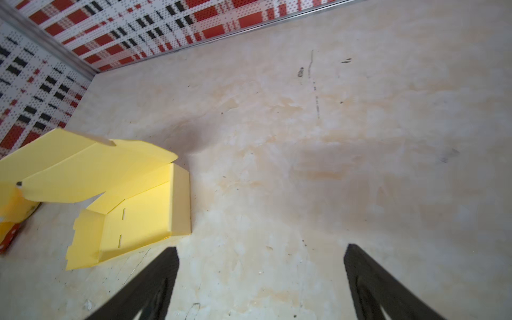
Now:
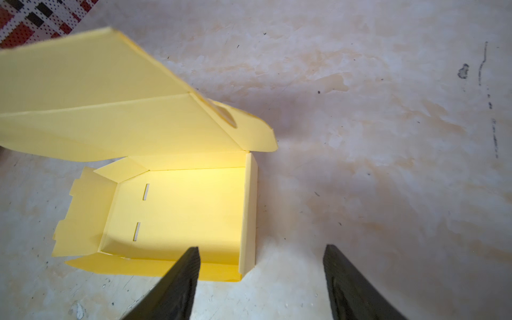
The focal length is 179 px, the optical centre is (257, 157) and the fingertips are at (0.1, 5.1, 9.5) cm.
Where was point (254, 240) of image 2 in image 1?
[188, 218]
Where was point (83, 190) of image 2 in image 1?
[82, 224]
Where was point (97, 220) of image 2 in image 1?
[94, 242]
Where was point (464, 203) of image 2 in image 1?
[302, 151]
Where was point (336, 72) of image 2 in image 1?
[231, 96]
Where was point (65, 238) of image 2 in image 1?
[73, 257]
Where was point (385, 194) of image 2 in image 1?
[261, 162]
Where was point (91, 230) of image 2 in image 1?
[90, 249]
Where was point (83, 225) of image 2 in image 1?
[85, 246]
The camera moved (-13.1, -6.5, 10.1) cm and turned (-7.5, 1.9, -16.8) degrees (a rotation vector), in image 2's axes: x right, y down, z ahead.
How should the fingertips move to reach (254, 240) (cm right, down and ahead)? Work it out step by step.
In image 1: (188, 218)
Lens distortion: small
With the camera's turn undone = (188, 218) rotated by (7.5, -1.9, 16.8) degrees = (172, 171)
Parallax in x = 172 - 254 = -82 px
Pixels from centre = 172 - 257 = -85 px
Depth = (focal length · move right - pixels from centre · move ahead) / parallax = (179 · (-13.1) - (-85) · 10.1) / (-82) = (-2344.9 - (-858.5)) / (-82) = -1486.4 / (-82) = 18.1 cm
Right of the camera ≈ -0.4 cm
Down from the camera ≈ 7.8 cm
From the fingertips = (right, down, depth) - fingertips = (-0.4, 7.8, 18.1) - (0.1, 5.1, 9.5) = (-0.5, 2.7, 8.6) cm
Would the fingertips close on that exact spot? no
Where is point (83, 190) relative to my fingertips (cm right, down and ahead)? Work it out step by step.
In image 1: (82, 224)
Lens distortion: small, but non-square pixels can throw off triangulation
Estimated depth ≈ 21.6 cm
Right of the camera ≈ -21.1 cm
Down from the camera ≈ 3.8 cm
From the fingertips = (right, down, depth) - fingertips = (-21.1, 3.8, 21.6) - (0.1, 5.1, 9.5) = (-21.2, -1.3, 12.1) cm
Would the fingertips close on that exact spot? no
